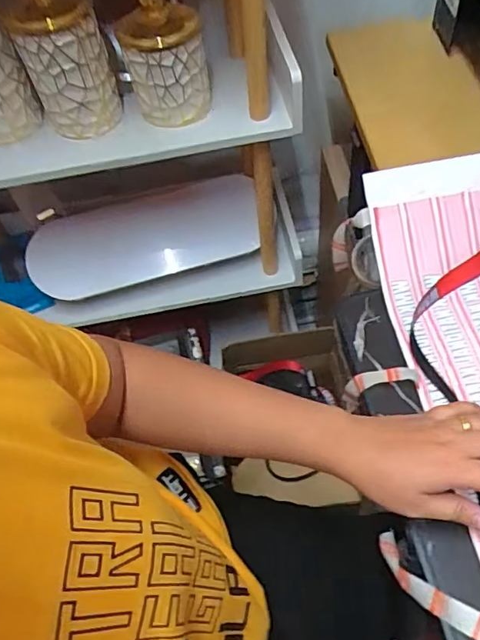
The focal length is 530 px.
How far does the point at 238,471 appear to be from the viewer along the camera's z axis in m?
0.967

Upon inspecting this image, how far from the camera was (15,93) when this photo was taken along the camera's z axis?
64.0 cm

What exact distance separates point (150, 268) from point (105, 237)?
0.372 ft

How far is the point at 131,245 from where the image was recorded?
44.87 inches

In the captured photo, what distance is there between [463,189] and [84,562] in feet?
1.653

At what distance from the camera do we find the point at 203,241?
1.083 metres

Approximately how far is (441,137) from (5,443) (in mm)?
726

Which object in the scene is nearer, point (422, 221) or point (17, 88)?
point (422, 221)

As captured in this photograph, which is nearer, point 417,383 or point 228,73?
point 417,383

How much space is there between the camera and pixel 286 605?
656mm

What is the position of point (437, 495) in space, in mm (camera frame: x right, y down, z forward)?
(150, 133, 391)

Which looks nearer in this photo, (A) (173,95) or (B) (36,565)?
(B) (36,565)

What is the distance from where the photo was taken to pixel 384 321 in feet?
1.752

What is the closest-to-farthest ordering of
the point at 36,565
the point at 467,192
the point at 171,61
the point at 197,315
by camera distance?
the point at 36,565
the point at 467,192
the point at 171,61
the point at 197,315

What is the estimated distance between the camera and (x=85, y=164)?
703 millimetres

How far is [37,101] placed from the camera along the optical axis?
65.1 cm

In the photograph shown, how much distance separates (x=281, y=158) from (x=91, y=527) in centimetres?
90.6

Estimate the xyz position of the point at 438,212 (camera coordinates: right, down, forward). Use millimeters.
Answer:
(209, -112, 554)

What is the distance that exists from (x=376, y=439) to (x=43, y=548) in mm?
251

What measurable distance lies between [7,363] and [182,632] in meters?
0.176

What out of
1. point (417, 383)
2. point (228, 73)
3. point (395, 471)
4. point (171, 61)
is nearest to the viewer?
point (395, 471)

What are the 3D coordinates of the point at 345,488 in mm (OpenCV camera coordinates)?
(183, 291, 895)

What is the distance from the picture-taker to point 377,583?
0.631 meters
